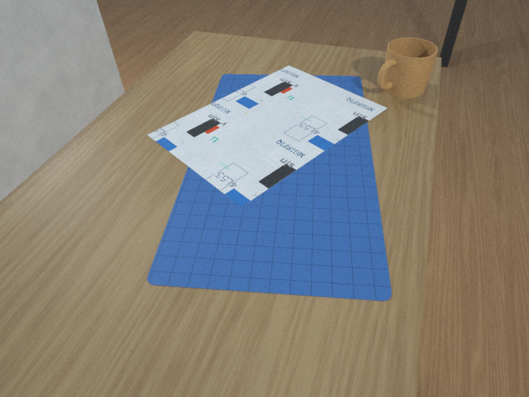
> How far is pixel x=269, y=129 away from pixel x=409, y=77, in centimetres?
22.8
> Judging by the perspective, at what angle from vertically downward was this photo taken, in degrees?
46
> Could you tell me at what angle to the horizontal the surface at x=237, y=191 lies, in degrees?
0
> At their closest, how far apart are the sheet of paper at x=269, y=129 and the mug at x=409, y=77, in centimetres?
2.2
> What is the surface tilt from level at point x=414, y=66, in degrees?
88
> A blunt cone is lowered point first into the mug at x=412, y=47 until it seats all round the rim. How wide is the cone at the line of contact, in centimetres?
7.0
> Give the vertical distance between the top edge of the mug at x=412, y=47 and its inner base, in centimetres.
6.2
